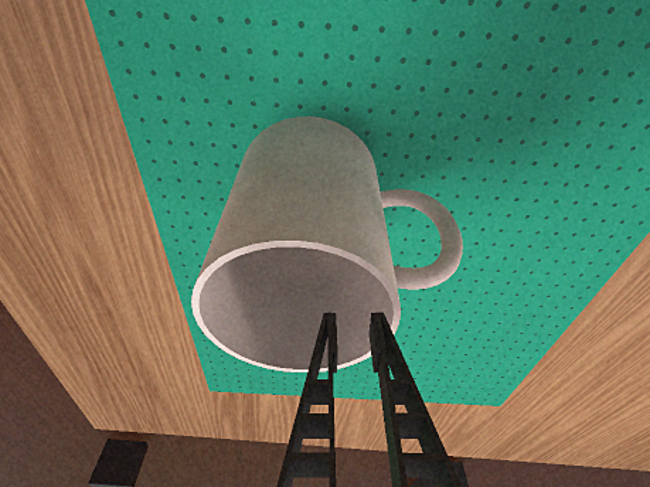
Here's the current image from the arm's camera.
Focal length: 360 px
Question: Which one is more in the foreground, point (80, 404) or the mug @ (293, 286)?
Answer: The mug @ (293, 286).

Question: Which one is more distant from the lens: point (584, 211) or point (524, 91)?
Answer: Looks like point (584, 211).

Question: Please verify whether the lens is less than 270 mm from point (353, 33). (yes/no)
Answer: Yes

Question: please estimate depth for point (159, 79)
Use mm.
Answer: Its depth is about 201 mm.

